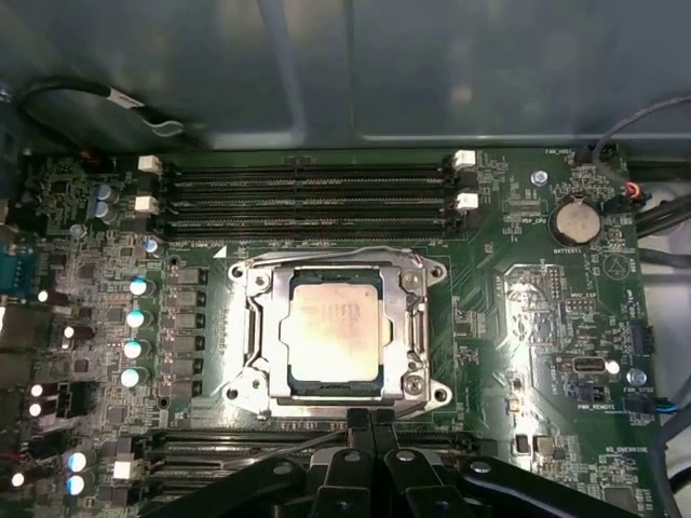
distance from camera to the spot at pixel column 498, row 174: 21.0 cm
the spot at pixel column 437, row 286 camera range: 20.0 cm
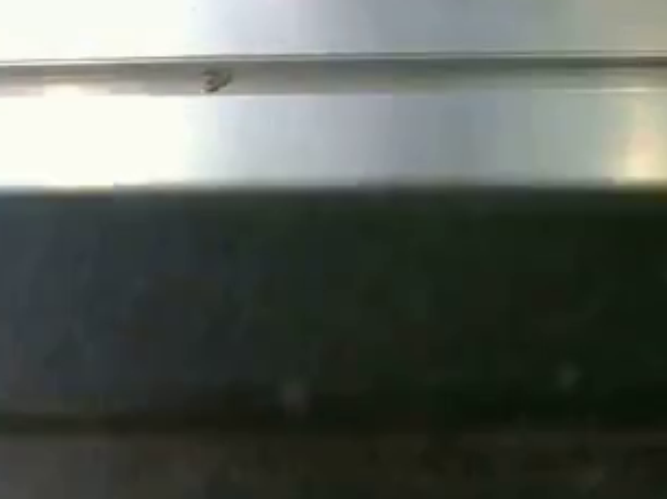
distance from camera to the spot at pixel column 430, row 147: 22.4 cm
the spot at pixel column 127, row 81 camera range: 22.1 cm
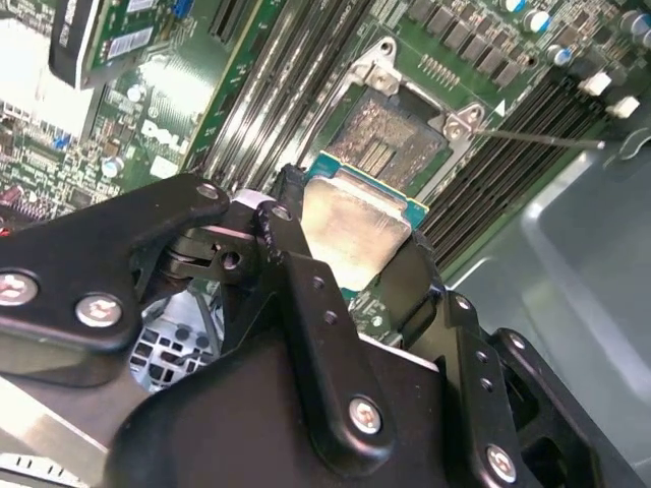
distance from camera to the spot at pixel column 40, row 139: 21.4 cm
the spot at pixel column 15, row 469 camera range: 25.4 cm
